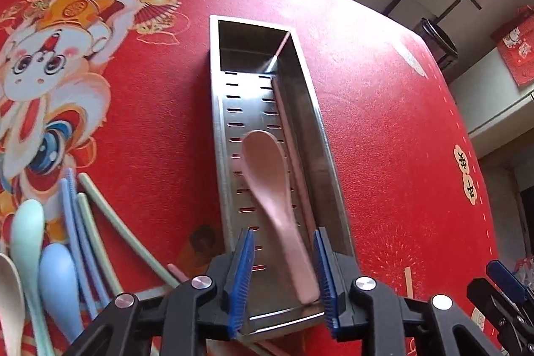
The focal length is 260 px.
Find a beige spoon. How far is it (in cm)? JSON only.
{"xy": [263, 165], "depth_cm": 21.4}
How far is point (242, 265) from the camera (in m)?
0.09
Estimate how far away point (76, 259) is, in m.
0.13
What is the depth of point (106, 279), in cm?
14.1
